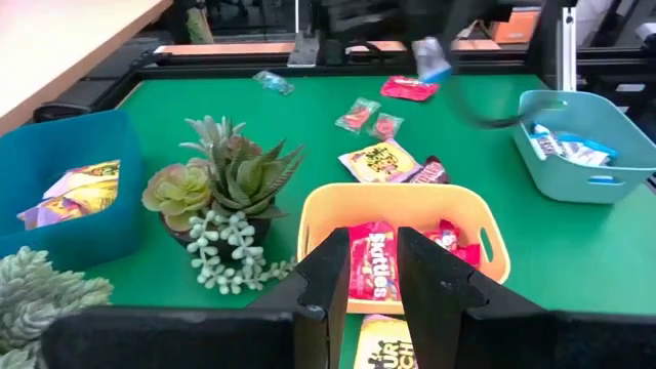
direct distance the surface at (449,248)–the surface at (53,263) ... 0.346 m.
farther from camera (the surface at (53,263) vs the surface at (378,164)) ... The surface at (378,164).
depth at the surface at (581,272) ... 0.296 m.
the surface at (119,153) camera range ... 0.422 m.
